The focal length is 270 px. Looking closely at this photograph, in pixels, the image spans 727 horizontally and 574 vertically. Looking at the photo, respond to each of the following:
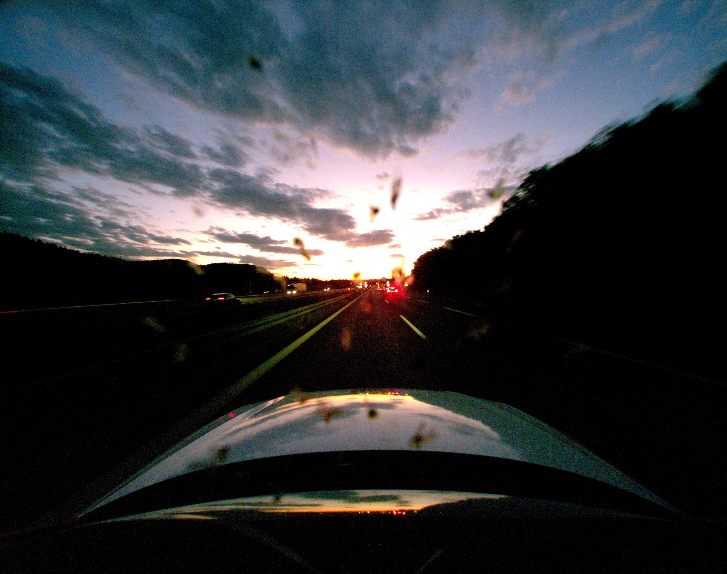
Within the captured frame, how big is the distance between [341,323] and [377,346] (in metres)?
4.80

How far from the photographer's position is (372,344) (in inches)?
283

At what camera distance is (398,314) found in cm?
1489

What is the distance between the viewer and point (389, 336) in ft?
27.7

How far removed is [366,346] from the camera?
22.9 feet

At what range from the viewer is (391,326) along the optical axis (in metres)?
10.6

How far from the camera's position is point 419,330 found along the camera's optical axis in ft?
30.9

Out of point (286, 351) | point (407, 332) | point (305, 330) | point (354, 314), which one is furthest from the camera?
point (354, 314)

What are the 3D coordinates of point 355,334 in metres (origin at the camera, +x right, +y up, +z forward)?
(-0.43, -1.56, 8.81)

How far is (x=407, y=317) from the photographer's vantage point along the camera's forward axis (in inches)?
528

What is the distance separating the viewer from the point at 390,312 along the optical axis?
16393 millimetres

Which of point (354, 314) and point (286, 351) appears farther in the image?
point (354, 314)

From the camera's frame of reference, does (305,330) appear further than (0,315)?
No

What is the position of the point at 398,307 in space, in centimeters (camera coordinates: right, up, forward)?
(218, -159, 1965)

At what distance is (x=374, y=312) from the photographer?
1652cm

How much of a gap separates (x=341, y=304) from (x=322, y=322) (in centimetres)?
1191

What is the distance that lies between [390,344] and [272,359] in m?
3.01

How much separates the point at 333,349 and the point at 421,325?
15.8 ft

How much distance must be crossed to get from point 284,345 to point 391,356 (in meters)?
3.02

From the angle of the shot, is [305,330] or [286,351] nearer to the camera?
[286,351]

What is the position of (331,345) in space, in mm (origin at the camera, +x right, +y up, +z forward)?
(-975, -1568, 7213)

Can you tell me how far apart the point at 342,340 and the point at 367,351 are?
144 cm

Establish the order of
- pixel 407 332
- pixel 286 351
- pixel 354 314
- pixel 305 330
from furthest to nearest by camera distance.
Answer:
pixel 354 314 → pixel 305 330 → pixel 407 332 → pixel 286 351
